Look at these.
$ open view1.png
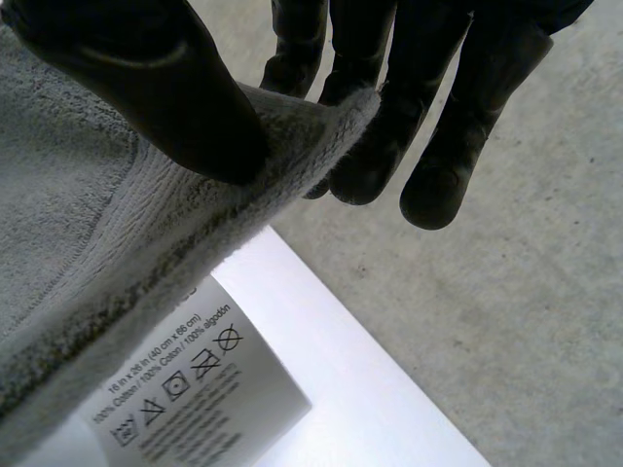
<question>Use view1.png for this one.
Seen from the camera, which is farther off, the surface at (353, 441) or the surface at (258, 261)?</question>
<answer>The surface at (258, 261)</answer>
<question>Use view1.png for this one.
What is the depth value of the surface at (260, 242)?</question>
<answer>About 704 mm</answer>
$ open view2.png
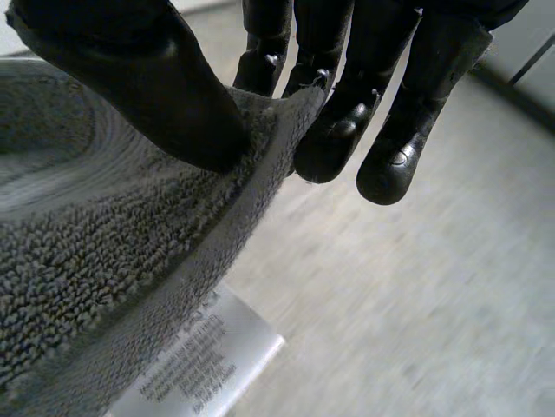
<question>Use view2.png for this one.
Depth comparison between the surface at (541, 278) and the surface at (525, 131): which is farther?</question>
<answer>The surface at (525, 131)</answer>
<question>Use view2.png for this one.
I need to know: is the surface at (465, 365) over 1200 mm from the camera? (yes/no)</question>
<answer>No</answer>
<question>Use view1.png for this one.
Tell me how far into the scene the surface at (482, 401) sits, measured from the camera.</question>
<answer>About 628 mm</answer>
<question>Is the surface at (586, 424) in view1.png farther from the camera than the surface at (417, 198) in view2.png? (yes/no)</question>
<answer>No</answer>
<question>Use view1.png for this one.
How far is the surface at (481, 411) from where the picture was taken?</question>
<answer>About 629 mm</answer>
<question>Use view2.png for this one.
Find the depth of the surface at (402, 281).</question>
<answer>About 683 mm</answer>
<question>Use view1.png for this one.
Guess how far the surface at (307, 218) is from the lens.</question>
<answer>About 751 mm</answer>
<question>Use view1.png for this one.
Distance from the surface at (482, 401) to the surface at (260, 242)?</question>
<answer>About 462 mm</answer>
